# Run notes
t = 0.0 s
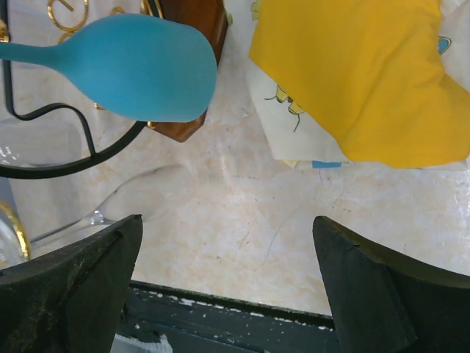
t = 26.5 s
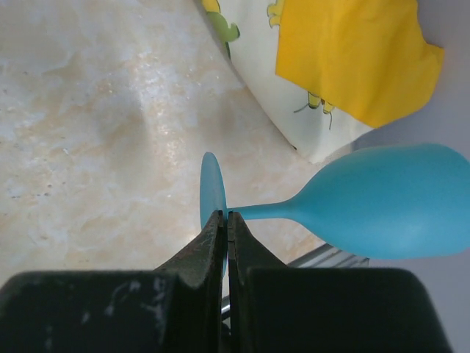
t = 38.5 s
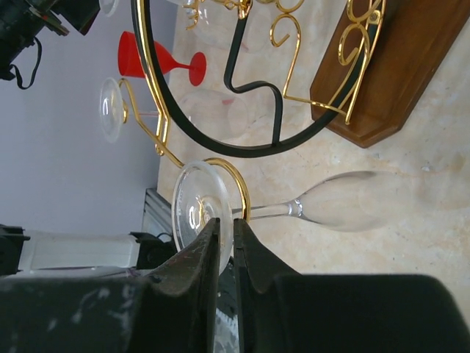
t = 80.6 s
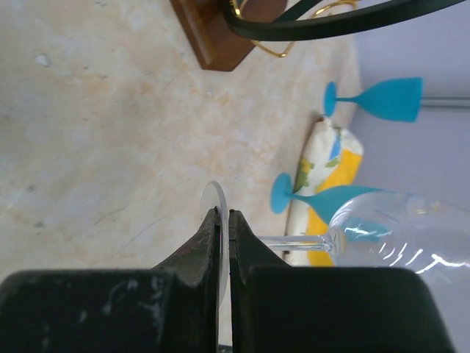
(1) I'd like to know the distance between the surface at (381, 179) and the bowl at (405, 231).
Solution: 60.3 cm
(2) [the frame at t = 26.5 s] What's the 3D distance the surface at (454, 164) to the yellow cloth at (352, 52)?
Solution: 18.8 cm
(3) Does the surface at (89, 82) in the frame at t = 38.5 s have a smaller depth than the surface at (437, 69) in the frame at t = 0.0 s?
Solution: no
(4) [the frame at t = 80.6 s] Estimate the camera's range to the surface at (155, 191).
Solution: 29.2 cm
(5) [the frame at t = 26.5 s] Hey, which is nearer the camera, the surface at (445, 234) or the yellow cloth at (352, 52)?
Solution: the surface at (445, 234)
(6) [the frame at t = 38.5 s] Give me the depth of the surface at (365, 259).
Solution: 36.0 cm
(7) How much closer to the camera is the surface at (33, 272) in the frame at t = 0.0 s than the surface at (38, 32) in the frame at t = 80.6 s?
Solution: 11.8 cm
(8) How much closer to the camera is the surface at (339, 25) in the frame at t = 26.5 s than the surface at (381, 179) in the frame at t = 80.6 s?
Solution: 45.5 cm
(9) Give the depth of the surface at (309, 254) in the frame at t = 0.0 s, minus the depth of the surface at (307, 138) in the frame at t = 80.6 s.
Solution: -20.4 cm
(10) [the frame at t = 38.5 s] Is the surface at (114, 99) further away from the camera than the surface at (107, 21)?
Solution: no
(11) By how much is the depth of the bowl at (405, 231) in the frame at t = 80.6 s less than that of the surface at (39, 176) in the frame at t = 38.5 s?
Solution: 54.4 cm
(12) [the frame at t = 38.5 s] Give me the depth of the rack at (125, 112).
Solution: 29.1 cm
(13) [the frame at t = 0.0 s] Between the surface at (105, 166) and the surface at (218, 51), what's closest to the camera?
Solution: the surface at (218, 51)
